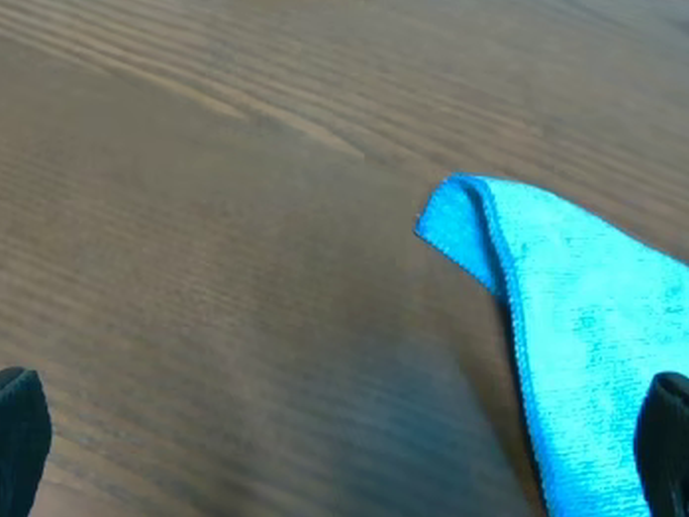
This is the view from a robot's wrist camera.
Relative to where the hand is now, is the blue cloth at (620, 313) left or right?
right
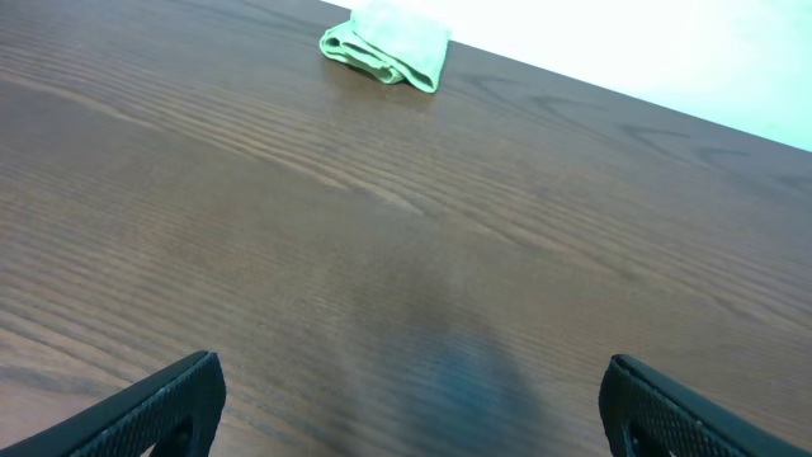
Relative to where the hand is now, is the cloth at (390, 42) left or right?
left
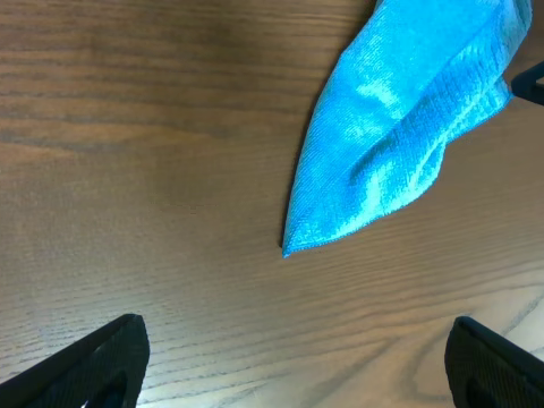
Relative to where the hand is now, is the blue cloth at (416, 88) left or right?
right
